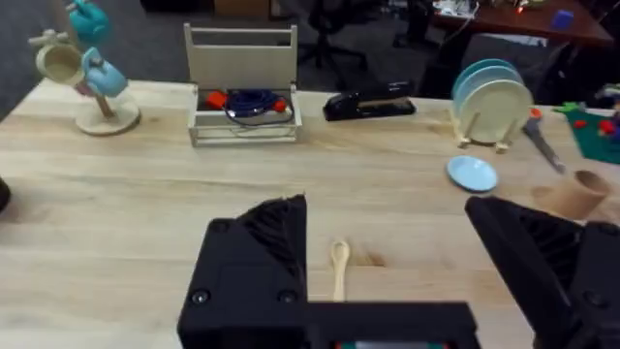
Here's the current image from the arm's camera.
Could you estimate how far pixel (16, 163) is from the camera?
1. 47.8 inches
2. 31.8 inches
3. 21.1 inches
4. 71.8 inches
3. 21.1 inches
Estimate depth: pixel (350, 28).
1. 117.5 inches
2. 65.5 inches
1. 117.5 inches
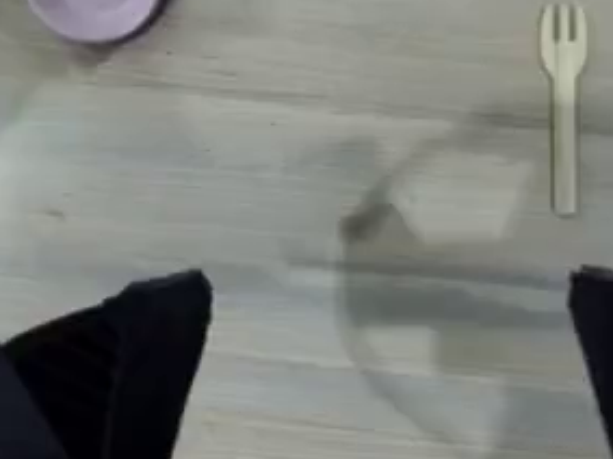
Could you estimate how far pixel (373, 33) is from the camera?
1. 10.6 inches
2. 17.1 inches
2. 17.1 inches
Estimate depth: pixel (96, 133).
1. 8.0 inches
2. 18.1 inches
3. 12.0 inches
2. 18.1 inches
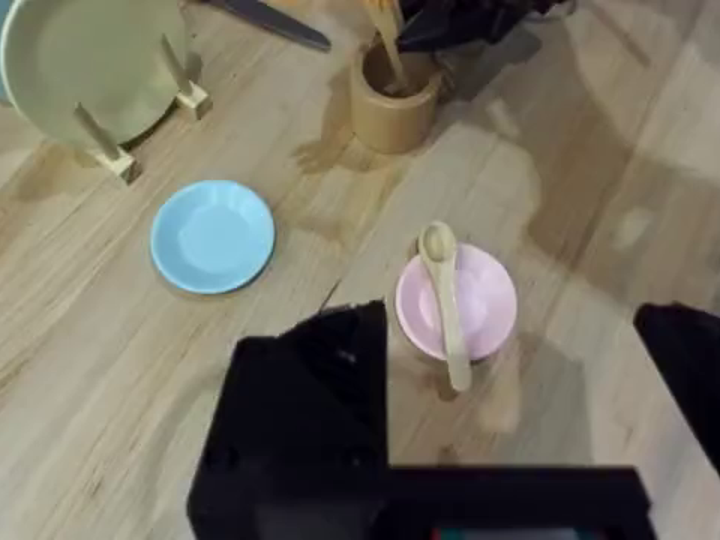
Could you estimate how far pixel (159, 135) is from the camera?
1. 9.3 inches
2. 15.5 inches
2. 15.5 inches
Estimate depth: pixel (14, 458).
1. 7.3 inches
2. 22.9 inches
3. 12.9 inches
3. 12.9 inches
